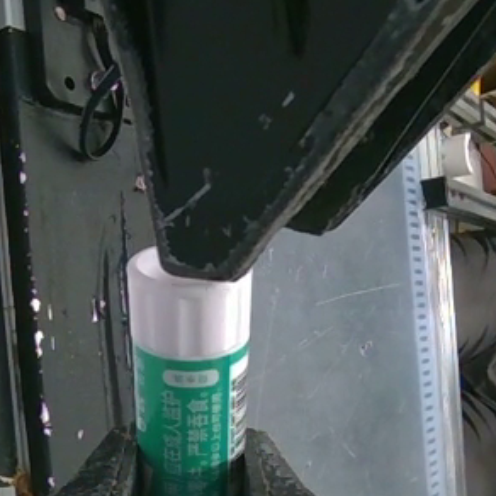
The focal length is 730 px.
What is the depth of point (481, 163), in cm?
86.2
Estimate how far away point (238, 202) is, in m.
0.095
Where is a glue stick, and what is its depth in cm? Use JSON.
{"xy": [186, 311], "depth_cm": 10.9}
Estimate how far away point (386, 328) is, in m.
0.638
